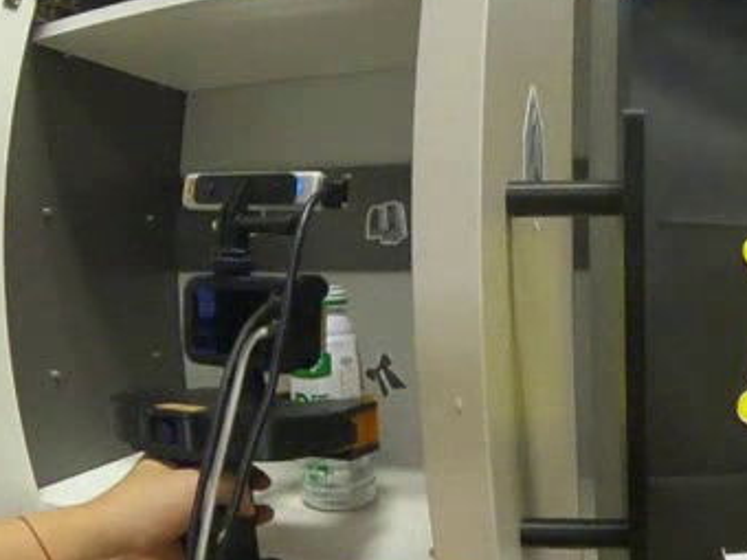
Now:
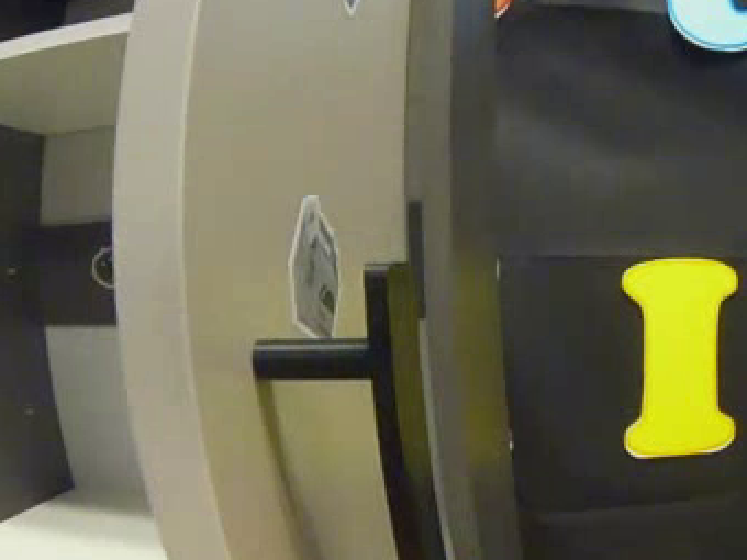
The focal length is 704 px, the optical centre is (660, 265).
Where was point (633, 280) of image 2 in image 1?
out of view
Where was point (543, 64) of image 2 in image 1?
[670, 40]
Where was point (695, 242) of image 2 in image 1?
out of view
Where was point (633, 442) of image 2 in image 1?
out of view
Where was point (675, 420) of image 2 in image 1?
out of view
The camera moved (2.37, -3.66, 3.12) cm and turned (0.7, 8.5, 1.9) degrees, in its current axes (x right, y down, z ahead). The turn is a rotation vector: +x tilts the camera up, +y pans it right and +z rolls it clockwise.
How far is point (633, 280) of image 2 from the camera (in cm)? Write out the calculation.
Same point in image 1: out of view, so can't triangulate
Depth ≈ 99.9 cm
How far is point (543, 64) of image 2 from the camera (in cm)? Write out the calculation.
Same point in image 1: (670, 40)
Lens distortion: too large to triangulate
Depth ≈ 97.0 cm
